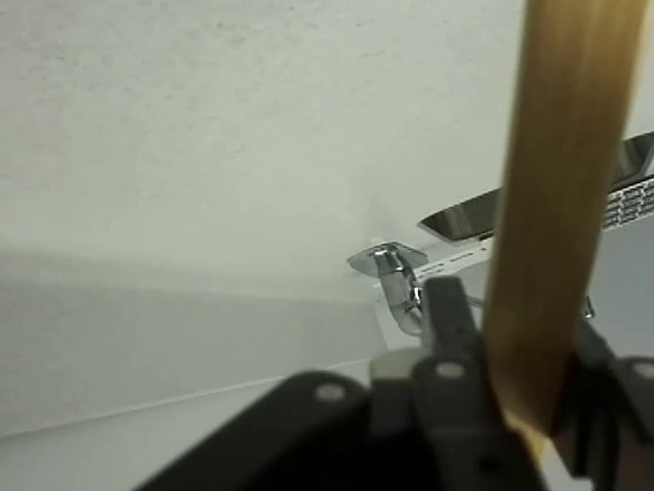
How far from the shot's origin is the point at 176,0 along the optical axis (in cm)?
28.3

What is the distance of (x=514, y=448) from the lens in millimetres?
101

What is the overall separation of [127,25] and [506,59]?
0.235m

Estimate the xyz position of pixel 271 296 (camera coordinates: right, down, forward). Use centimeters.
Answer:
(-6.5, 5.9, 97.9)

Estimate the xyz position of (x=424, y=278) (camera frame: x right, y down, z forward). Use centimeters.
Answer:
(14.2, 4.8, 123.2)

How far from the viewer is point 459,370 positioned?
4.97 inches

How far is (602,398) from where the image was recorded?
12.4cm

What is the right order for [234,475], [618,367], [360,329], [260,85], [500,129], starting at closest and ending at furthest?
[234,475] → [618,367] → [260,85] → [500,129] → [360,329]

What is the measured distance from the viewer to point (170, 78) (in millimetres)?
340

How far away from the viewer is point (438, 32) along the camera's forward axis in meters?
0.385

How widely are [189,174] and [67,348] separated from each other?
18.3 centimetres

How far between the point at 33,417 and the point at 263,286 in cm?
42.5

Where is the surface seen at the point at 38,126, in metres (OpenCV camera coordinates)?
(-0.118, -0.049, 0.344)

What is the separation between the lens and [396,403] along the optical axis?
0.128m

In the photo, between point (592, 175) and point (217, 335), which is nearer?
point (592, 175)

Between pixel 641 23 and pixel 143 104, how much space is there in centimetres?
28.9

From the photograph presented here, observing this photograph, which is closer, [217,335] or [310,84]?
[310,84]

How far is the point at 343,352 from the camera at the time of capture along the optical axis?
117.5 cm

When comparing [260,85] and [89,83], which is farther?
[260,85]

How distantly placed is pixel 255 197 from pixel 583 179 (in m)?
0.461

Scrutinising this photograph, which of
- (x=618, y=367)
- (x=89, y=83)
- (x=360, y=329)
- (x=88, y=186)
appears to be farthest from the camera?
(x=360, y=329)

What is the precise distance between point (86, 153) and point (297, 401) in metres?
0.302

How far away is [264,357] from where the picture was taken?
90.5cm
